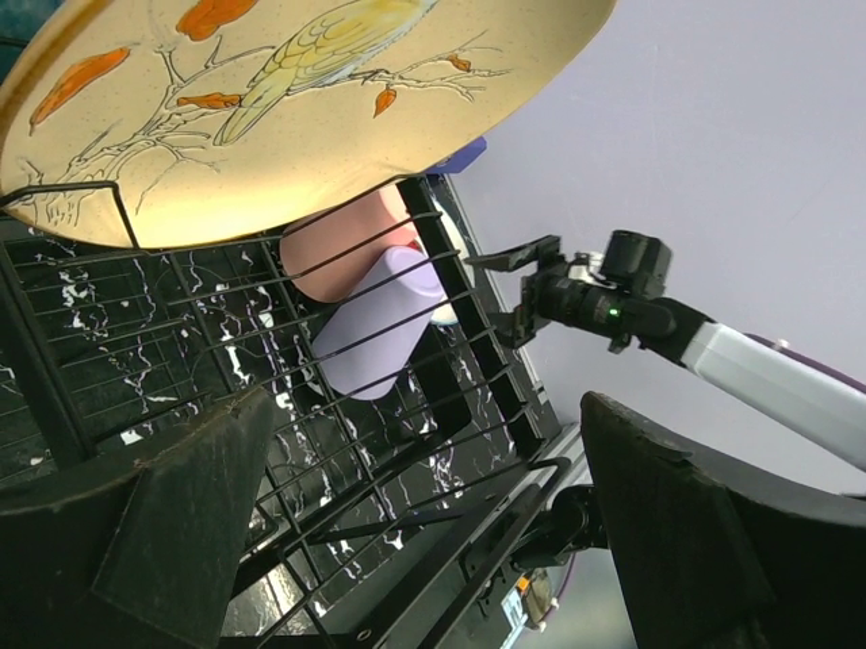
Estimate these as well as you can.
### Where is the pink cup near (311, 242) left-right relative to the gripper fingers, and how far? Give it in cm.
11.0 cm left, roughly.

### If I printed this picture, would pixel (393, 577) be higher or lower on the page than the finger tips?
In the picture, pixel (393, 577) appears lower than the finger tips.

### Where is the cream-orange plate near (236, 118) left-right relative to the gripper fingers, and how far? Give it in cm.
6.8 cm left, roughly.

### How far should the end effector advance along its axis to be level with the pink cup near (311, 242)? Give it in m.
0.280 m ahead.

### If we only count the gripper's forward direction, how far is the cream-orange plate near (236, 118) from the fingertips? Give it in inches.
Still 3.6 in.

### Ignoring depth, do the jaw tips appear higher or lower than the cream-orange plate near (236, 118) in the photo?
The jaw tips are lower in the photo.

